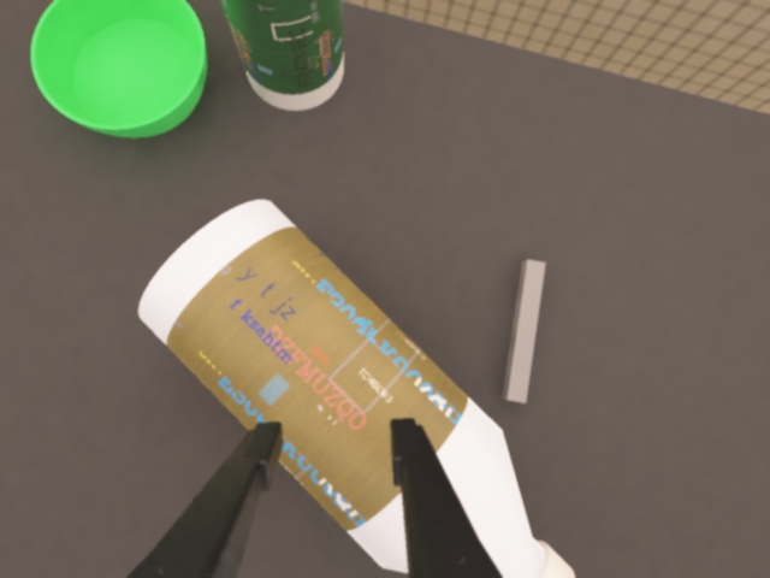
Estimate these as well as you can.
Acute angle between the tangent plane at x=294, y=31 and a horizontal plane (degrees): 90 deg
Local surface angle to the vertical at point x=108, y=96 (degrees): 90 deg
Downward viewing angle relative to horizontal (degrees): 81 deg
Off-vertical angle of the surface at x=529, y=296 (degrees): 90 deg
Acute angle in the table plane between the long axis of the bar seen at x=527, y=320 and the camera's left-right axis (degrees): 79 deg
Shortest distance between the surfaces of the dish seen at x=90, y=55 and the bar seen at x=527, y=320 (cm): 17.0cm
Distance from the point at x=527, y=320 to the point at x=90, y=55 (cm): 24.4cm
